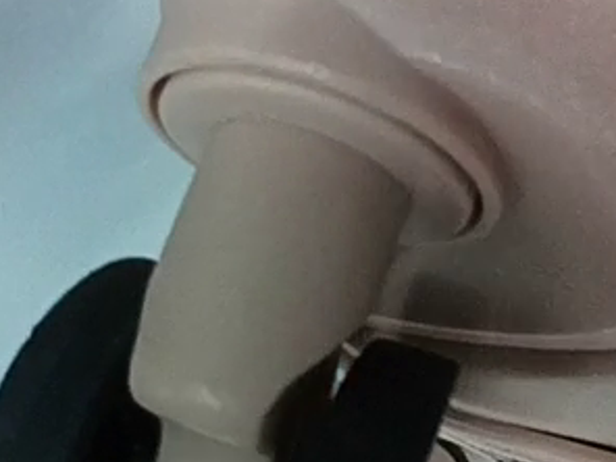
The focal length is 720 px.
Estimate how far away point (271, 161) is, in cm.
7.1
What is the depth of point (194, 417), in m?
0.071
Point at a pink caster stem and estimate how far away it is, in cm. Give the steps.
Location: (254, 338)
Endpoints: (144, 303), (300, 376)
Size in pixels = √((300 − 144)² + (376 − 303)²) = 172 px
Actual size ≈ 1.8 cm
Distance from the camera = focal length × actual size / size in pixels = 720 × 1.8 / 172 = 7.5 cm
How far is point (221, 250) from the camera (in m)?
0.071
